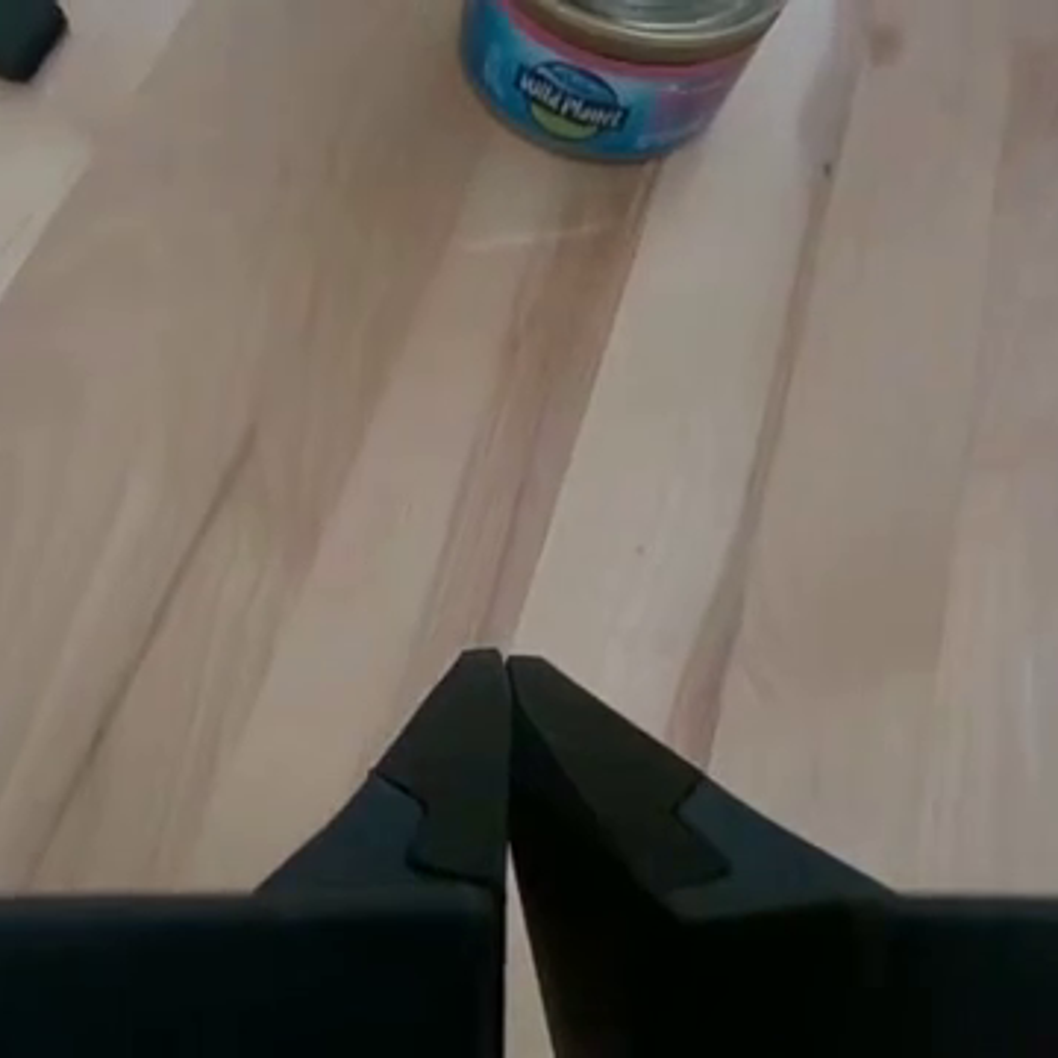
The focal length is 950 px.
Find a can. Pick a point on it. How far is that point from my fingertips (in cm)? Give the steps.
Where the fingertips would meet: pixel (510, 697), depth: about 10.9 cm
Can: pixel (606, 74), depth: about 23.4 cm
Ahead = object depth - fingertip depth = 23.4 - 10.9 = 12.5 cm
Right of the fingertips: about 3.6 cm
Down from the fingertips: about -13.3 cm
Total distance = sqrt(ahead^2 + right^2 + down^2) = sqrt(12.5^2 + 3.6^2 + (-13.3)^2) = 18.6 cm
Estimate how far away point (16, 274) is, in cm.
22.8
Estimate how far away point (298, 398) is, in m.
0.224
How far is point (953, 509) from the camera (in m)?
0.232
